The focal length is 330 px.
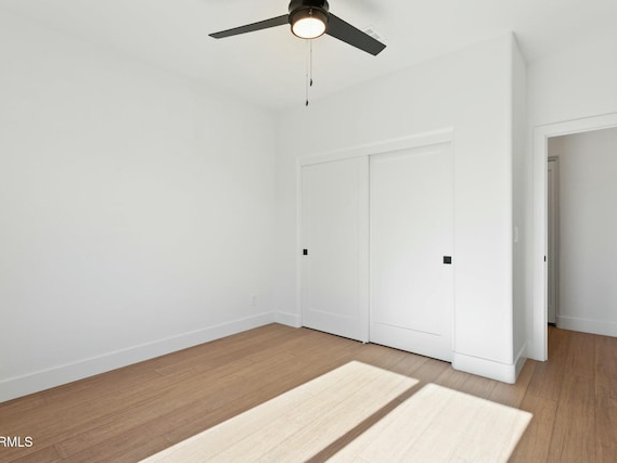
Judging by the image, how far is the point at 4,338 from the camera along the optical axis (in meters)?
2.38

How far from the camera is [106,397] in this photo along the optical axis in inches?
95.8

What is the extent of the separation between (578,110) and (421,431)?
9.73ft

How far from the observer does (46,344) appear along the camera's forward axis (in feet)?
8.40

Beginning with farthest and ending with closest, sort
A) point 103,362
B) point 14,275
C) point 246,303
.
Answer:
point 246,303, point 103,362, point 14,275

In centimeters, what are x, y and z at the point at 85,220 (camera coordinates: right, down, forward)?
(-190, -9, 277)

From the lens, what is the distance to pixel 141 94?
10.3 ft

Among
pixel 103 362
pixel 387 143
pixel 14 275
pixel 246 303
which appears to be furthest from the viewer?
pixel 246 303

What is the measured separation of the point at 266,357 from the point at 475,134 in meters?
2.79

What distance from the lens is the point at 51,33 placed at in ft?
8.50

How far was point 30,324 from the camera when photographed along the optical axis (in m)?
2.49

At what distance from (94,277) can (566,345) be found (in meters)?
4.68

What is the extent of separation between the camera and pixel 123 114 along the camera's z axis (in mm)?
3006

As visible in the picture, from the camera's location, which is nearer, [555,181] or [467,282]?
[467,282]

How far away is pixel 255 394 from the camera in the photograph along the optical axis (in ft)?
8.23

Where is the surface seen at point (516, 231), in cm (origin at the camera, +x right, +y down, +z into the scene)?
(179, 0, 289)

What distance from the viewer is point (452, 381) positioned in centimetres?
270

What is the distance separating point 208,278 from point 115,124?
1.79 m

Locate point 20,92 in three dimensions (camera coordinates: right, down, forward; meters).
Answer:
(-2.18, -1.05, 2.45)

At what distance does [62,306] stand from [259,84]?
2839 millimetres

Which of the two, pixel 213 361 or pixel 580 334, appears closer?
pixel 213 361

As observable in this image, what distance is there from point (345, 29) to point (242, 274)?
2.90m

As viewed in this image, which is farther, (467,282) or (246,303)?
(246,303)
